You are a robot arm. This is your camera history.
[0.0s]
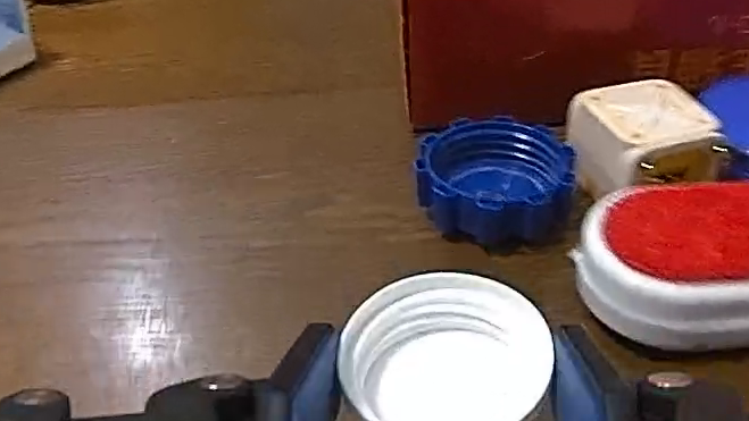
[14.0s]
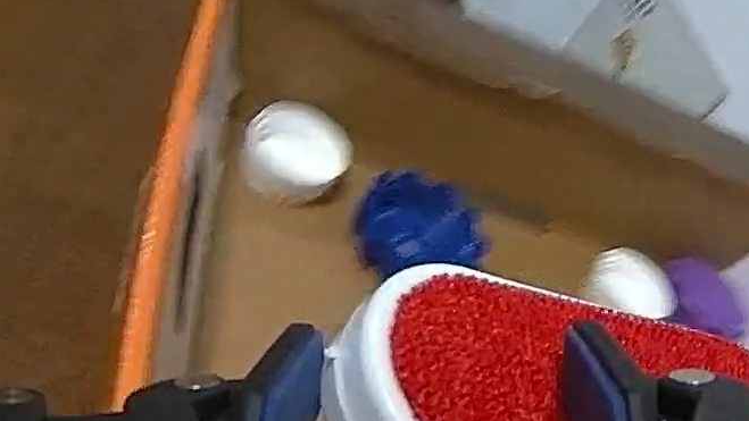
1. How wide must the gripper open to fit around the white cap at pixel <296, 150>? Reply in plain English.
For the white cap at pixel <296, 150>, the width is 46 mm.
